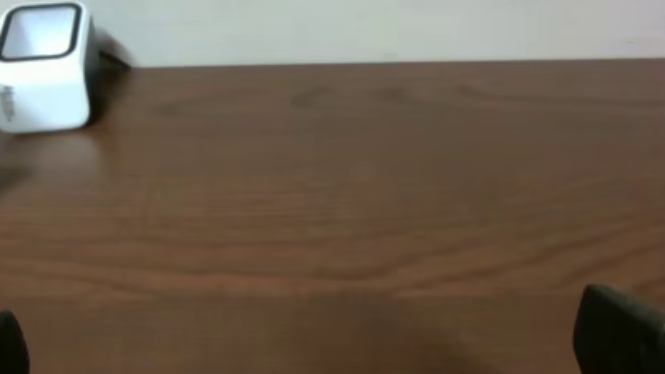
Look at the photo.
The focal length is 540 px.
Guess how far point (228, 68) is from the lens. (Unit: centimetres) 59.5 centimetres or so.
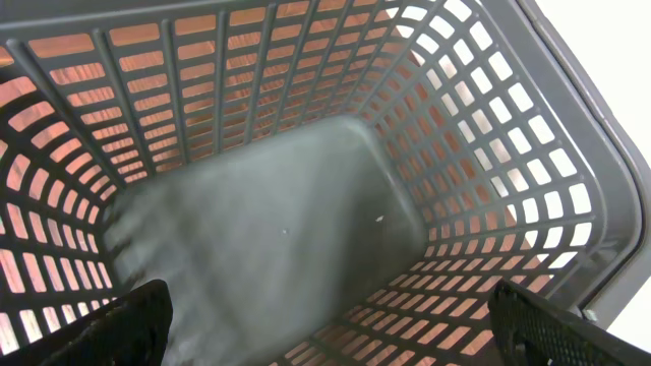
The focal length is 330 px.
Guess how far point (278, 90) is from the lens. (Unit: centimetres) 33.0 centimetres or so.
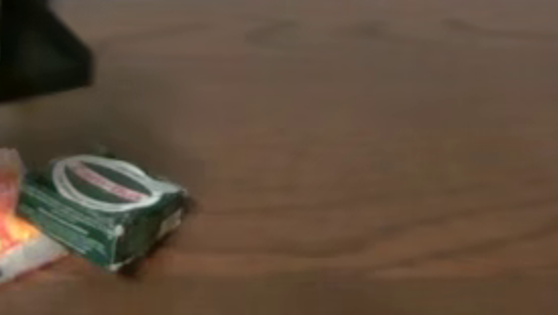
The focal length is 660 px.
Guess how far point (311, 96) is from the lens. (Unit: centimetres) 46.0 centimetres or so.
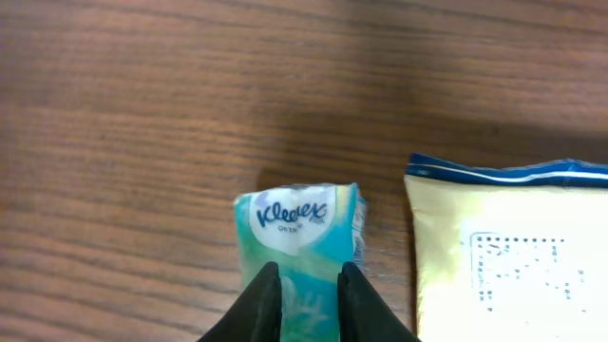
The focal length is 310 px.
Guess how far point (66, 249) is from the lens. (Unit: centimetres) 15.3 centimetres or so.
